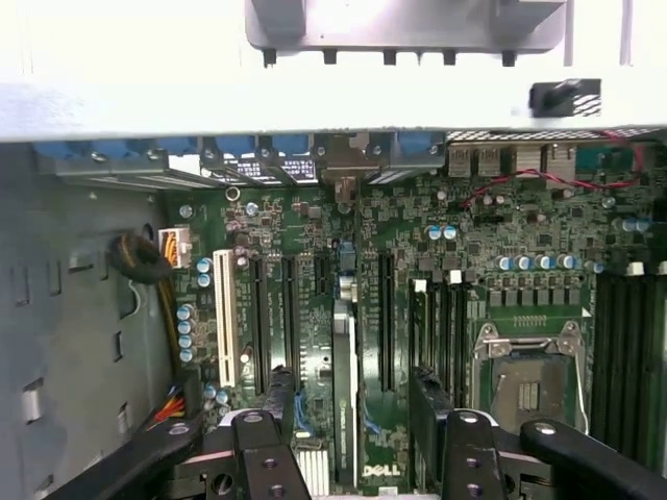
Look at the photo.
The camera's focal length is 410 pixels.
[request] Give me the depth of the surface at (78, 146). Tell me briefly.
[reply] I'd say 0.142m.
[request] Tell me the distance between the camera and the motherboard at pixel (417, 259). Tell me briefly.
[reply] It's roughly 0.263m from the lens.
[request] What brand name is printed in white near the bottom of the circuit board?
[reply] The board is marked with the name DELL.
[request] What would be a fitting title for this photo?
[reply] Robot gripper over an open computer case
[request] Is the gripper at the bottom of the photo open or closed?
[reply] The gripper is open, with a gap between its two fingers.
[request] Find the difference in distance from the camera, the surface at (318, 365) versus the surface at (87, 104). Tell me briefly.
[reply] 0.163m behind.
